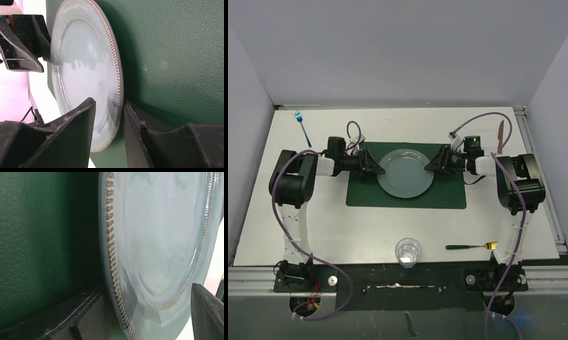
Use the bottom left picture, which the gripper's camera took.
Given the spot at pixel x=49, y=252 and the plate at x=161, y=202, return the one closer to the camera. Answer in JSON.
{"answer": "spot at pixel x=49, y=252"}

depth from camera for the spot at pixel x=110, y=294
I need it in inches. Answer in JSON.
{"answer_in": 4.9}

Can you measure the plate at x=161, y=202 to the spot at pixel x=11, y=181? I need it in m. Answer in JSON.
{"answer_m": 0.115}

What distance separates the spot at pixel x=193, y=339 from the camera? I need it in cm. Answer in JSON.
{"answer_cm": 36.6}

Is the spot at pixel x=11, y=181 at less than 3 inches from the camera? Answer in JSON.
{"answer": false}

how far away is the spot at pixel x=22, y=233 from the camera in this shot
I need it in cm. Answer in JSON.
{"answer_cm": 10.4}

